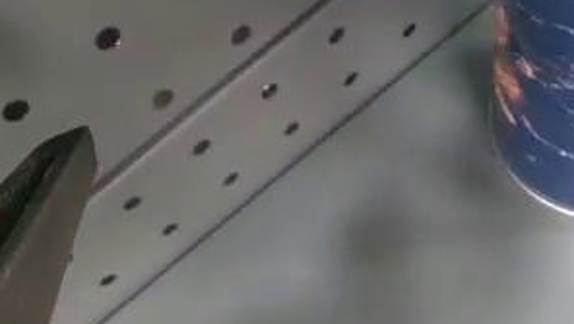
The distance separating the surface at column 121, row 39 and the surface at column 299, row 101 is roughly 6.7 centimeters.
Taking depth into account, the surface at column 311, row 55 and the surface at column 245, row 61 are 2.2 centimeters apart.
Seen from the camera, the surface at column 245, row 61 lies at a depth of 17.4 centimeters.
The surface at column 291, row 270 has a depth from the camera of 20.1 centimeters.
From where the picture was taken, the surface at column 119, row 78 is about 15.1 centimeters away.
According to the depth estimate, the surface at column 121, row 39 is 14.4 centimeters from the camera.
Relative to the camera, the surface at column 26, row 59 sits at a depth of 13.4 centimeters.
